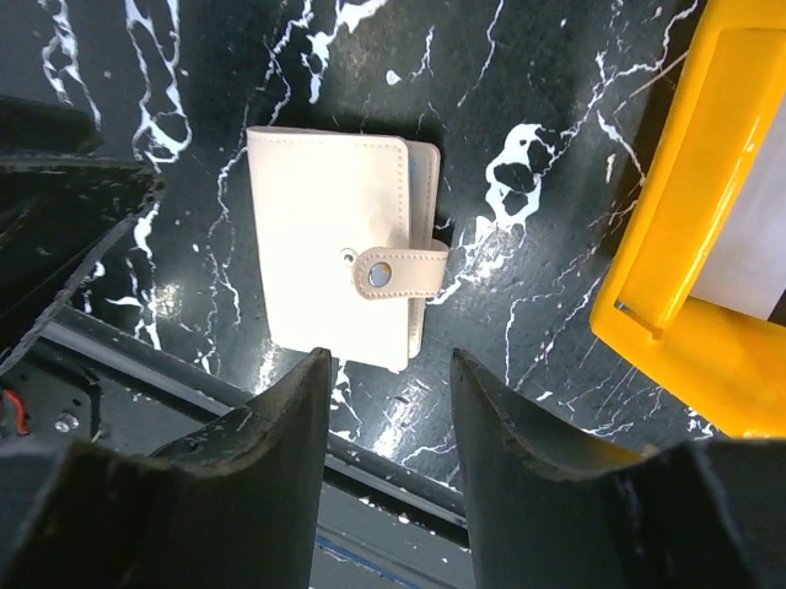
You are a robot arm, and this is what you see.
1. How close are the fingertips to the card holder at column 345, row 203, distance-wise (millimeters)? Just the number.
76
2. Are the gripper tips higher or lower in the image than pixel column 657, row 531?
higher
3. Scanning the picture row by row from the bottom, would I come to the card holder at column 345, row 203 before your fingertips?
no
